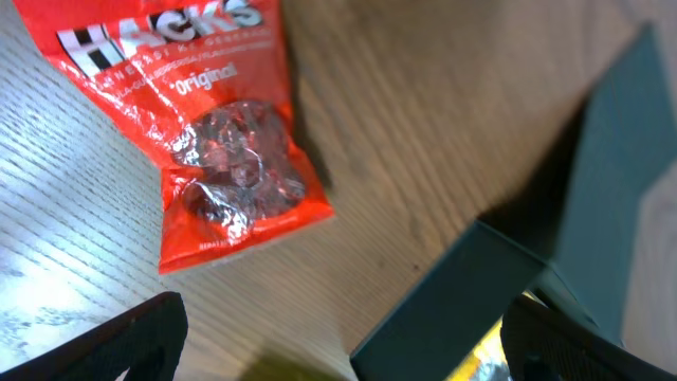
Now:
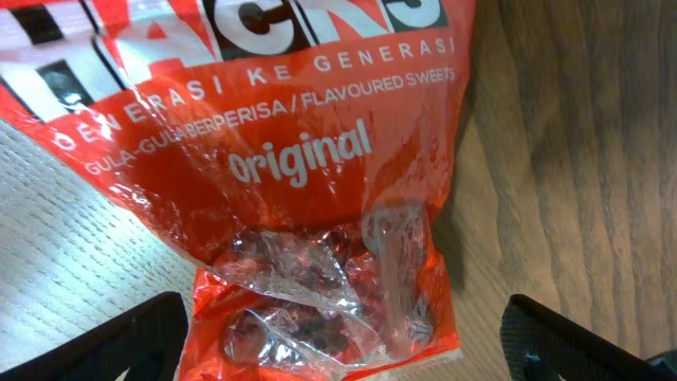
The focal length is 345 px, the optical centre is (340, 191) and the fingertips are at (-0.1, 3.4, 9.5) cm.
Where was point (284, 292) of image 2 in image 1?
[211, 150]
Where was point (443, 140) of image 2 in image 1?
[275, 72]
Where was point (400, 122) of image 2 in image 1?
[249, 62]
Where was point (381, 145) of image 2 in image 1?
[242, 72]
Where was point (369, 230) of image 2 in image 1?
[245, 112]
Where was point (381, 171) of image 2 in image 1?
[244, 83]
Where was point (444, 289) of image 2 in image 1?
[311, 174]
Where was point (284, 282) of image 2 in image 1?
[210, 141]
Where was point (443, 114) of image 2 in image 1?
[271, 60]
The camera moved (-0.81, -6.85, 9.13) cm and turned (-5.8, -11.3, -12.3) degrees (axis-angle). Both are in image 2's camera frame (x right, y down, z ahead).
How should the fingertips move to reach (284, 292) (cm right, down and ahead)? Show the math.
Match in image 1: (211, 150)
Lens distortion: small
Without the rotation = (211, 150) rotated by (5.8, 11.3, 12.3) degrees = (297, 98)
Parallax in y = 98 - 292 = -194 px
Pixels from centre = 98 - 191 = -93 px
Depth = (focal length * move down - pixels from centre * move ahead) / parallax = (345 * (-6.85) - (-93) * 9.13) / (-194) = (-2363.25 - (-849.09)) / (-194) = -1514.16 / (-194) = 7.8 cm
Right of the camera = (x - centre x) * depth / focal length = (284 - 340) * 7.8 / 345 = -1.3 cm
Down from the camera = (y - centre y) * depth / focal length = (292 - 191) * 7.8 / 345 = 2.3 cm
Offset = (right, down, depth) - fingertips = (-1.3, 2.3, 7.8) - (-0.1, 3.4, 9.5) = (-1.2, -1.1, -1.7) cm
Between the fingers? maybe
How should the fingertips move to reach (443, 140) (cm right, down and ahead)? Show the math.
Match in image 1: (275, 72)
Lens distortion: small
Without the rotation = (275, 72) rotated by (5.8, 11.3, 12.3) degrees = (373, 29)
Parallax in y = 29 - 140 = -111 px
Pixels from centre = 29 - 191 = -162 px
Depth = (focal length * move down - pixels from centre * move ahead) / parallax = (345 * (-6.85) - (-162) * 9.13) / (-111) = (-2363.25 - (-1479.06)) / (-111) = -884.19 / (-111) = 8.0 cm
Right of the camera = (x - centre x) * depth / focal length = (443 - 340) * 8.0 / 345 = 2.4 cm
Down from the camera = (y - centre y) * depth / focal length = (140 - 191) * 8.0 / 345 = -1.2 cm
Offset = (right, down, depth) - fingertips = (2.4, -1.2, 8.0) - (-0.1, 3.4, 9.5) = (2.5, -4.6, -1.5) cm
Between the fingers? no
